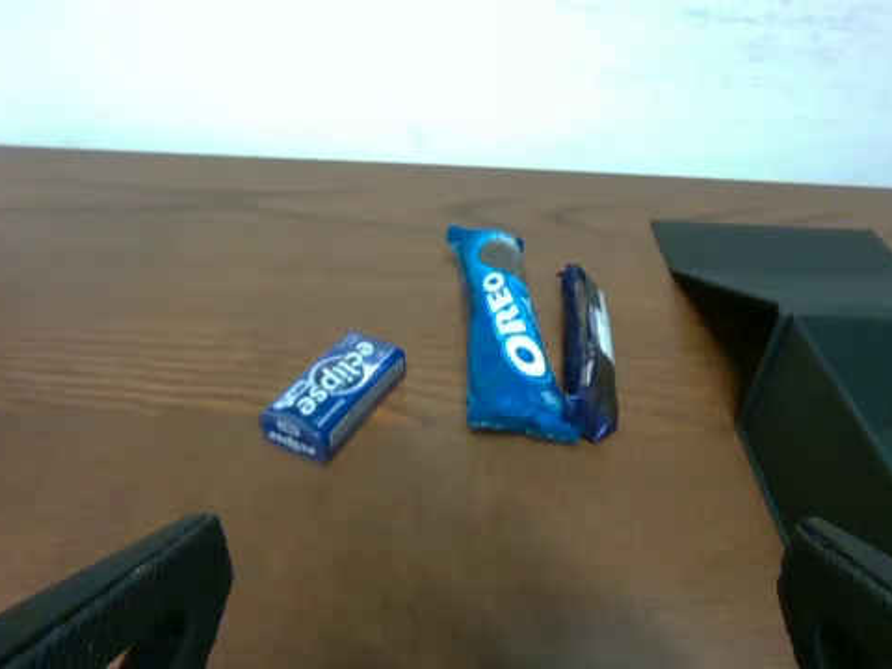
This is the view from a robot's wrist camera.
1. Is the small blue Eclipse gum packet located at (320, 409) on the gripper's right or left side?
Looks like left.
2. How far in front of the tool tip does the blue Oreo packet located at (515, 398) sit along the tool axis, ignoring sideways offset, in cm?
18.6 cm along the approach axis.
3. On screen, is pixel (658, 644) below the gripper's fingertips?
Yes.
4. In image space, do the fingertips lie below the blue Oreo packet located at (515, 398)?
Yes.
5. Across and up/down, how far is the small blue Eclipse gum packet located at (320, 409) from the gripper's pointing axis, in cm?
Go 8.9 cm left and 9.2 cm down.
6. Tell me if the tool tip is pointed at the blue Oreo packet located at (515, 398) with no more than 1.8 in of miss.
No.
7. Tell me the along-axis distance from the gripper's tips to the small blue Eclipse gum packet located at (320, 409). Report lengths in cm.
Looks like 18.0 cm.
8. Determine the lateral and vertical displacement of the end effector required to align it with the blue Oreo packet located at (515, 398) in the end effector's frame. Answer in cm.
The gripper should go 0.7 cm right and 8.8 cm down.
